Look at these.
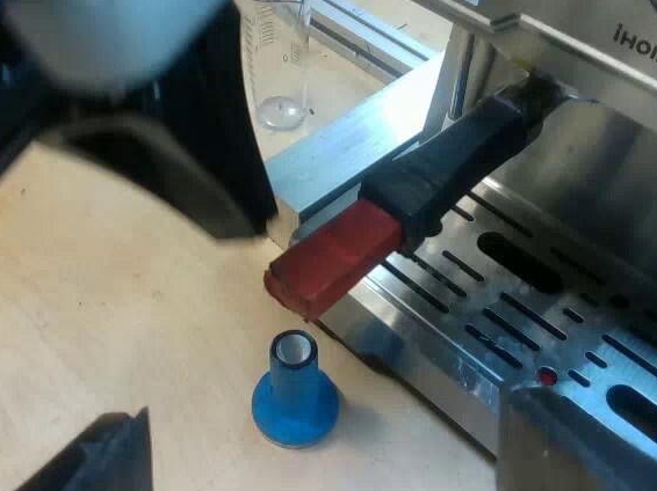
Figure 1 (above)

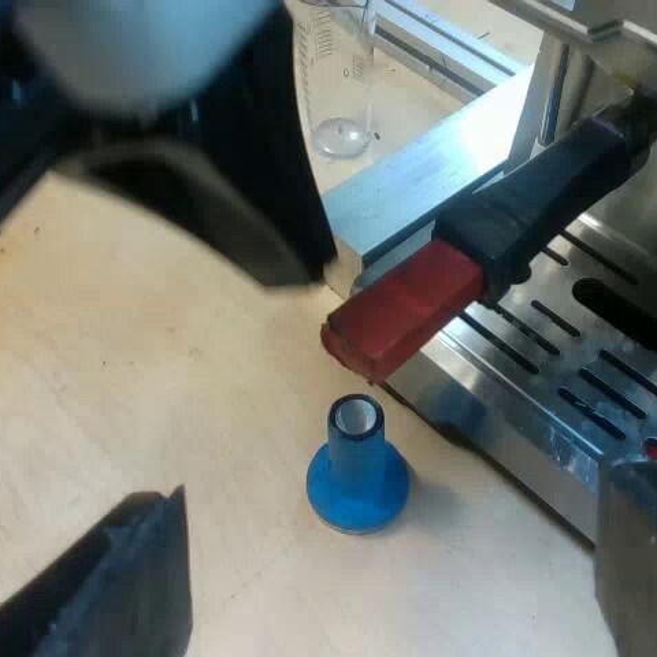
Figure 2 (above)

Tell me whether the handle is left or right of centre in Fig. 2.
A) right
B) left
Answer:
A)
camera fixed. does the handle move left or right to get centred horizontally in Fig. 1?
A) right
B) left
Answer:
B)
